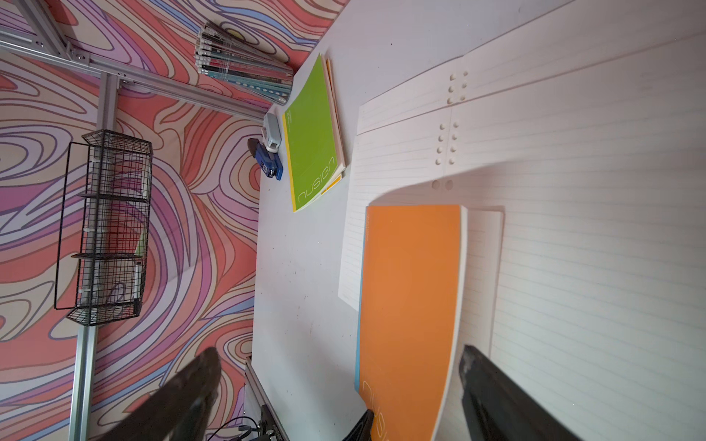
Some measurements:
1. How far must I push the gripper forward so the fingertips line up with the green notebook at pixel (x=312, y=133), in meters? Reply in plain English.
About 0.376 m.
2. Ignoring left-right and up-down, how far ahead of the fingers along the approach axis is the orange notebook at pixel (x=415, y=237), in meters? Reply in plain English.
0.142 m ahead.
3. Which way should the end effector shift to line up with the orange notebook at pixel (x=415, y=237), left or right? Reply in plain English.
Looks like right.
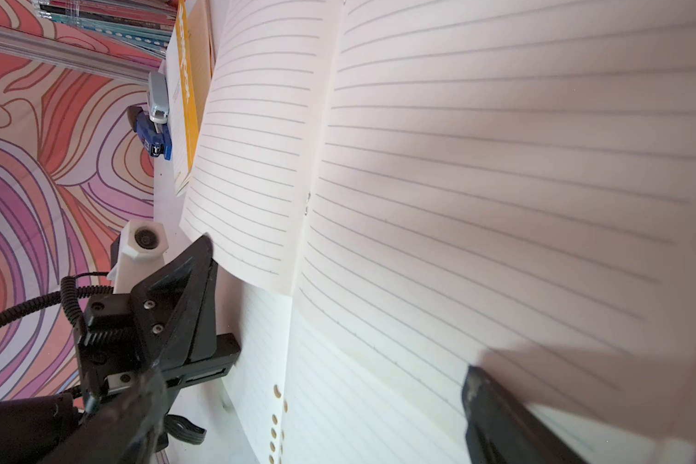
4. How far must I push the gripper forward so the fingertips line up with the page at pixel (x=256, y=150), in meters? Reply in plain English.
About 0.128 m.
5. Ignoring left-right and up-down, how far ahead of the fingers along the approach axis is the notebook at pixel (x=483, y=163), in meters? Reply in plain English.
0.030 m ahead.
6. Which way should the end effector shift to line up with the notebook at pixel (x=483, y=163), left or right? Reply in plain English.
Looks like right.
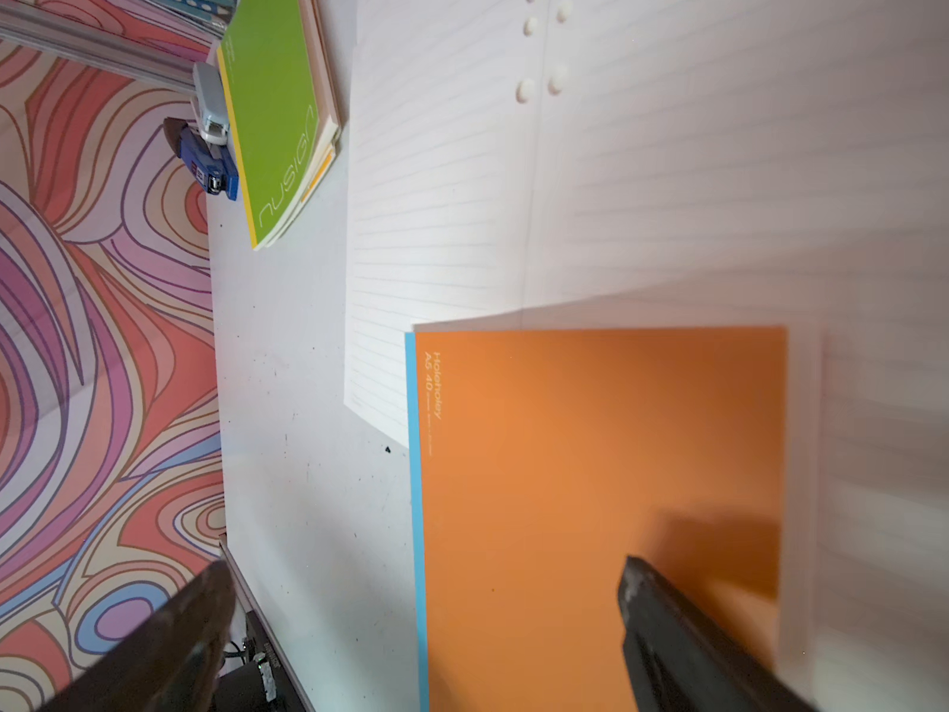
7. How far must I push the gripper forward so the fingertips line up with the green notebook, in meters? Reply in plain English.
About 0.322 m.
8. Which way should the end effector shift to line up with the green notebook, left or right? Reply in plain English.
Looks like left.
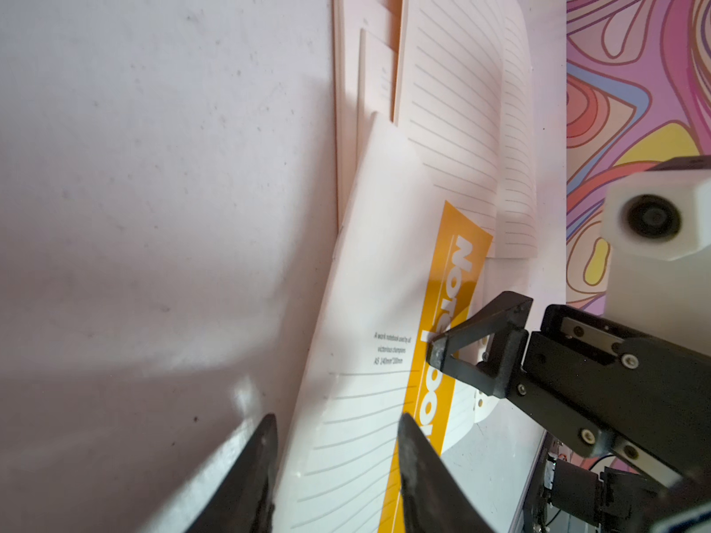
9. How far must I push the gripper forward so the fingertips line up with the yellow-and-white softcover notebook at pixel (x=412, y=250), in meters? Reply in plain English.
About 0.071 m.
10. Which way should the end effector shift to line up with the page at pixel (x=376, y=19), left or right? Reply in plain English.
Looks like right.
